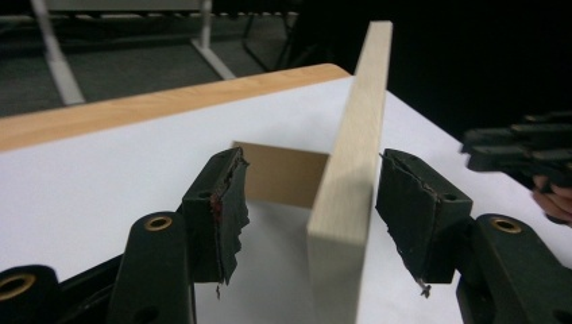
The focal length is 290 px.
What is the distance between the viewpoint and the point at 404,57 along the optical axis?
1125 mm

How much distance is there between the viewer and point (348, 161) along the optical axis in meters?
0.11

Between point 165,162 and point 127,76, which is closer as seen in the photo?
point 165,162

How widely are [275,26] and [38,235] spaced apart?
2.46 metres

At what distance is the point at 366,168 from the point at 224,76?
166.7 centimetres

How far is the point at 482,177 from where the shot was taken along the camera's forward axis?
47.2 centimetres

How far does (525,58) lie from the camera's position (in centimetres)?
80.3

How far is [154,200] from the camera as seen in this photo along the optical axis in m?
0.30

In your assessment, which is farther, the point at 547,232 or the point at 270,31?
the point at 270,31

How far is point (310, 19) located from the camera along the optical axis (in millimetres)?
1555

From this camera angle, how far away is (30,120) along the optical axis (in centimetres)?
36.0

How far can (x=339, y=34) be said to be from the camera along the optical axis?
1439 mm

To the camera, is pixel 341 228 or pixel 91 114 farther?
pixel 91 114

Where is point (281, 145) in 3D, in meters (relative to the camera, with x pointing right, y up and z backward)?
(-0.007, 0.024, -0.412)

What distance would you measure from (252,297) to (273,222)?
0.08 m

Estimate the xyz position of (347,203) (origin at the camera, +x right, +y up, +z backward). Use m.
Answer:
(0.022, -0.014, -0.104)

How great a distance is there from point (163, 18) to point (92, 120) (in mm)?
2038
